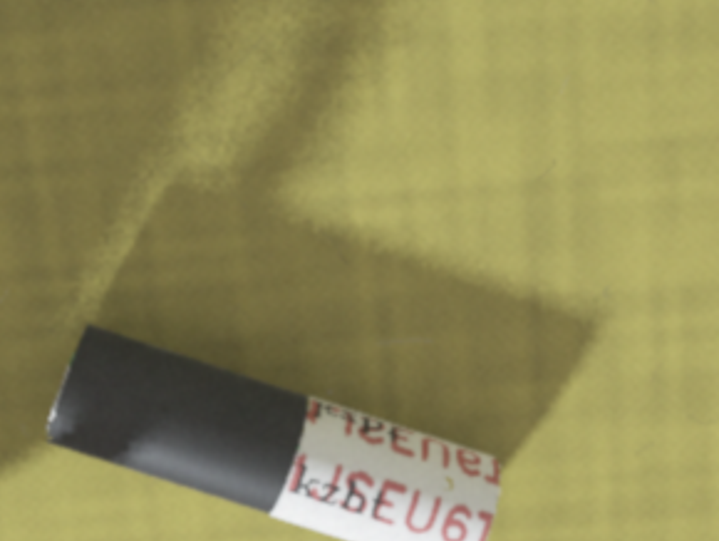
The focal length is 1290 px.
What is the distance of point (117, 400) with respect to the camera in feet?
0.591

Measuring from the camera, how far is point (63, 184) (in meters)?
0.188

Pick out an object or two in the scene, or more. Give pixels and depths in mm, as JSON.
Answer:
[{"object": "battery", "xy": [276, 450], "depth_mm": 183}]

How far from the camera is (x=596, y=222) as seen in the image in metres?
0.193

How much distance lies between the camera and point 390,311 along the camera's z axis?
0.196m
